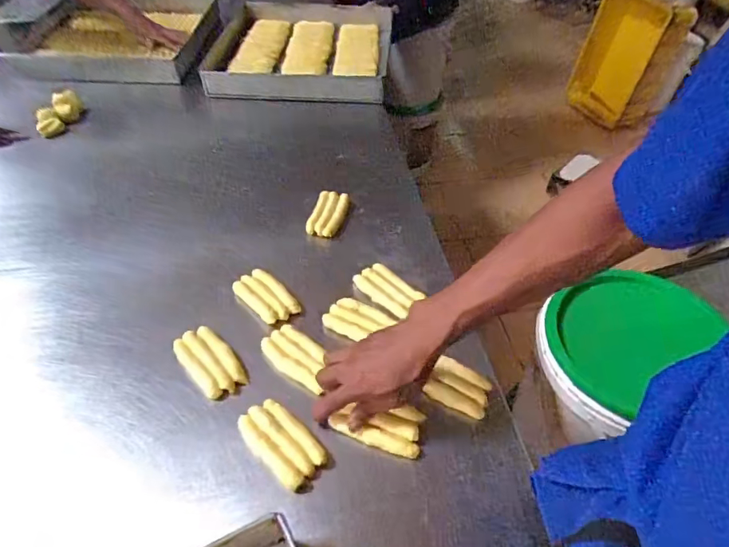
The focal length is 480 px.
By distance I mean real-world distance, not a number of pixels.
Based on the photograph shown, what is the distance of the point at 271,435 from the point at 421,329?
20.7 cm

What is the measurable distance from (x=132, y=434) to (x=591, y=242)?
52.1 cm

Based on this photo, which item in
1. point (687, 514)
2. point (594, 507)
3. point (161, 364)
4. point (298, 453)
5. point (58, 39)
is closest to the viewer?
point (687, 514)

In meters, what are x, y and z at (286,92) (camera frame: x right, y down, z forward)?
(-0.170, -0.397, 1.059)

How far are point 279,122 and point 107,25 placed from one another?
611 millimetres

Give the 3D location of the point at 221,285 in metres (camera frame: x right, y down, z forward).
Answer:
(-0.210, 0.018, 0.709)

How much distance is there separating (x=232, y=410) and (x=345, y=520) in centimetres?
18.8

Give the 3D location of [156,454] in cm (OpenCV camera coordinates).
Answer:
(-22.9, 20.0, 53.3)

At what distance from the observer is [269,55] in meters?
1.261

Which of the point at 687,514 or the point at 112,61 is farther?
the point at 112,61

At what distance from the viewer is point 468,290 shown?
457 mm

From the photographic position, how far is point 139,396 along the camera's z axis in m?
0.587

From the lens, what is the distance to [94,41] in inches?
52.28

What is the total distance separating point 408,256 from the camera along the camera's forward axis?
76.2 cm

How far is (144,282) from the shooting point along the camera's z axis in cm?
70.1

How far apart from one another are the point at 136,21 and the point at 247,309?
1.016 meters

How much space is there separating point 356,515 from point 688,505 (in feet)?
0.975

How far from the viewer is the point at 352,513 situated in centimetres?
49.5

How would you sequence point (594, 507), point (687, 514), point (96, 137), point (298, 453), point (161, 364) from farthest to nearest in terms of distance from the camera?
point (96, 137)
point (161, 364)
point (298, 453)
point (594, 507)
point (687, 514)

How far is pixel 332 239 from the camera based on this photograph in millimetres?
771

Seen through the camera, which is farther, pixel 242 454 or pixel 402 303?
pixel 402 303

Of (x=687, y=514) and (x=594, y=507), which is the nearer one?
(x=687, y=514)

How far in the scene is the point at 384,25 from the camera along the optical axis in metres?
1.311
